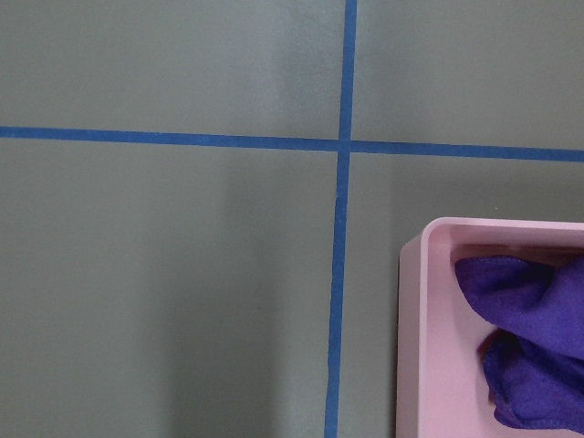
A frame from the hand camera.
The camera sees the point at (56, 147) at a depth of 36.9 centimeters.
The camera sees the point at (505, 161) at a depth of 35.3 centimeters.
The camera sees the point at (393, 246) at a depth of 35.0 centimeters.
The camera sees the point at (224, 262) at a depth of 35.4 centimeters.
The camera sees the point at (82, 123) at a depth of 37.0 centimeters.
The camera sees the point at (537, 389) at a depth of 28.4 centimeters.
